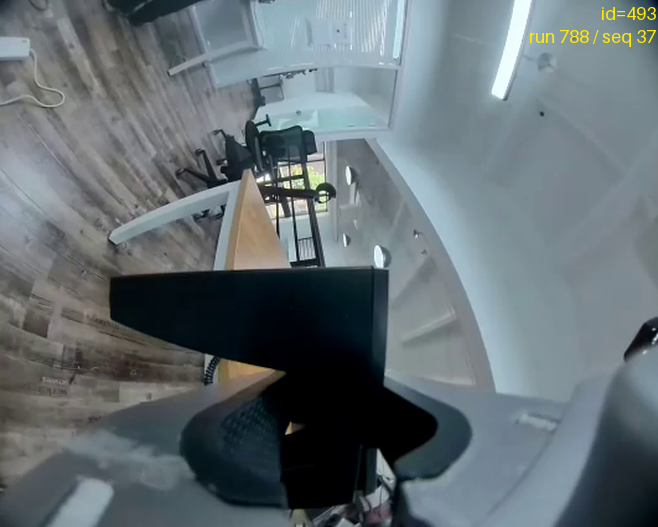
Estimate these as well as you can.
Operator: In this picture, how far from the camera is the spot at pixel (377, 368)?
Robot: 7 cm
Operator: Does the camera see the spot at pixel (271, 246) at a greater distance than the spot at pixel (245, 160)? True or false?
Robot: false
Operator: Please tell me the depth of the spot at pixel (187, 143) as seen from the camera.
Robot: 122 cm
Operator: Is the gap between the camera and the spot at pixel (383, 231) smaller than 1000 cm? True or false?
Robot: true
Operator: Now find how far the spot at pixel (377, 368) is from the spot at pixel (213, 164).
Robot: 234 cm
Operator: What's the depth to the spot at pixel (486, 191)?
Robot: 213 cm
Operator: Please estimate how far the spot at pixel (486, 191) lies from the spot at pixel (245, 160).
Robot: 295 cm
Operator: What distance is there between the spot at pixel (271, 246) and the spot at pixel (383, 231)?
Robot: 575 cm
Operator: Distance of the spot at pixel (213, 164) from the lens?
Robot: 170 cm
